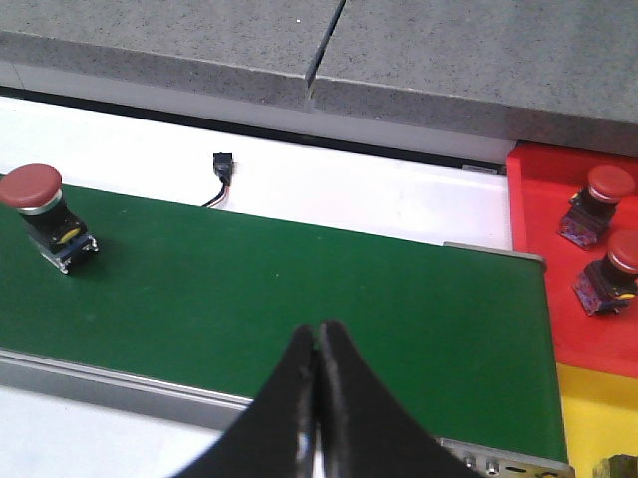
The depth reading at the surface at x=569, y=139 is 47.6 cm.
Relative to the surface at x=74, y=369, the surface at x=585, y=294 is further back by 10.5 cm.
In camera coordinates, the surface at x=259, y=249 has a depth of 37.7 cm.
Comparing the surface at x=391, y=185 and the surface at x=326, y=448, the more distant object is the surface at x=391, y=185.
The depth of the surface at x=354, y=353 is 9.6 cm.
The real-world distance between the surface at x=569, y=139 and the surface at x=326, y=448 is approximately 47.2 cm.
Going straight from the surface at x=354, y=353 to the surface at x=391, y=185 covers 43.7 cm.
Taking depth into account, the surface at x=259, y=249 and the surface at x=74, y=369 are 14.7 cm apart.
